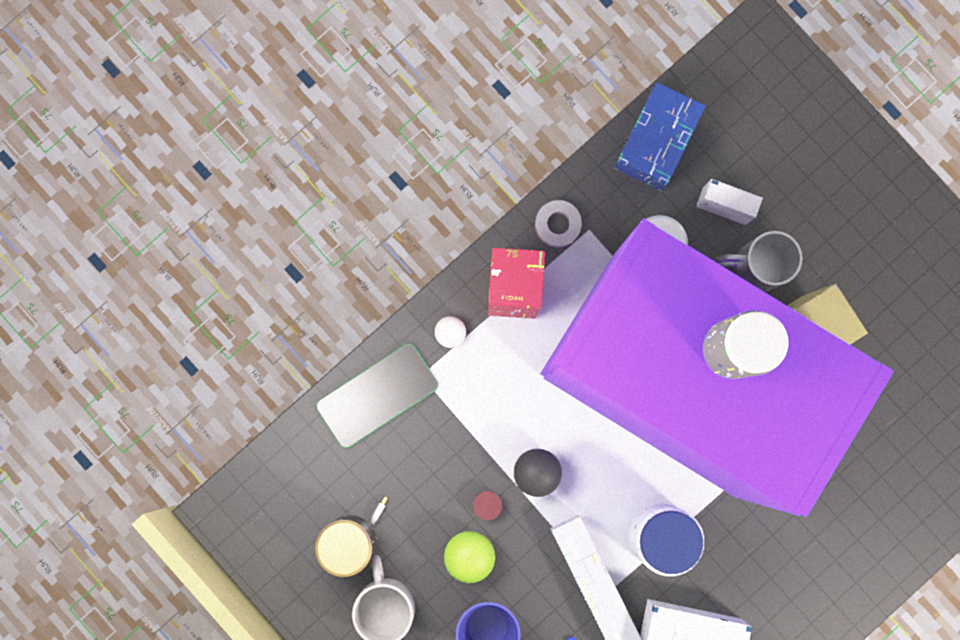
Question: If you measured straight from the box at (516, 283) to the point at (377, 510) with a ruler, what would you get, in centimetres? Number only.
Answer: 40

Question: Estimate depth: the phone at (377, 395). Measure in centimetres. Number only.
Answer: 209

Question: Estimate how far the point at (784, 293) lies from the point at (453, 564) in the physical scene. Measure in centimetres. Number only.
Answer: 59

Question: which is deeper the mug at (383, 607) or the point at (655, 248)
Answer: mug at (383, 607)

